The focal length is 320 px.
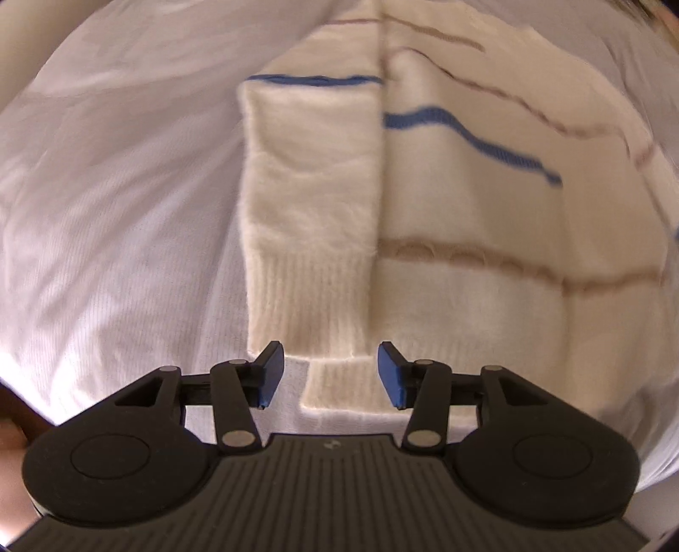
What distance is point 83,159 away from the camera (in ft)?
0.797

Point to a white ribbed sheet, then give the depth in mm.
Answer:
[119,221], 228 mm

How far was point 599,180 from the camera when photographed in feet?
0.883

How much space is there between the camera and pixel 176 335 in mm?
211

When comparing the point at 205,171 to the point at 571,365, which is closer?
the point at 571,365

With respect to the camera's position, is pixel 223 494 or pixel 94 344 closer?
pixel 223 494

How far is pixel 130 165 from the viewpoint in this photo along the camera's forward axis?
24.3 centimetres

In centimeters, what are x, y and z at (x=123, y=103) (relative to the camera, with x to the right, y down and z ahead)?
(-24.9, -20.0, 26.7)

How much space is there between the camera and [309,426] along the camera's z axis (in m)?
0.192

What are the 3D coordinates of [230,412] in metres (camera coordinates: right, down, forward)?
(-0.026, 0.035, 0.070)

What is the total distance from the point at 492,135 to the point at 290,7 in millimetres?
318

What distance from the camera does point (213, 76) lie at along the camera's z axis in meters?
0.278

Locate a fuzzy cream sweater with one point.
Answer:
[458,204]

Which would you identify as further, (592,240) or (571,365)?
(592,240)

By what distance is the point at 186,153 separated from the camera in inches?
9.81

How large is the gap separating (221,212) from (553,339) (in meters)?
0.280

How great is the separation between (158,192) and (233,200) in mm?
73

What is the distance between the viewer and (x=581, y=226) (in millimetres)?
241

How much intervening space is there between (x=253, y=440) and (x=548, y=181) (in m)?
0.331
